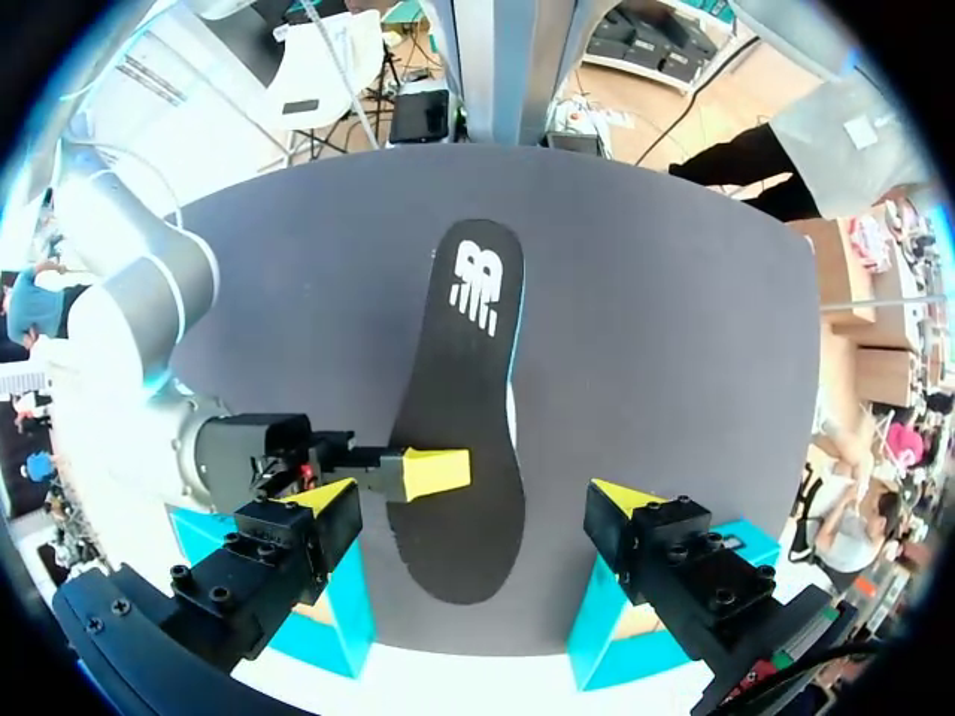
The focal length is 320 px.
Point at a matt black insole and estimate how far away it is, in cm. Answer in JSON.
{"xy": [458, 537], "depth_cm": 17.7}
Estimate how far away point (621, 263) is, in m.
0.417
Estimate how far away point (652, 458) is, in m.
0.428
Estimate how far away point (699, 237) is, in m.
0.408
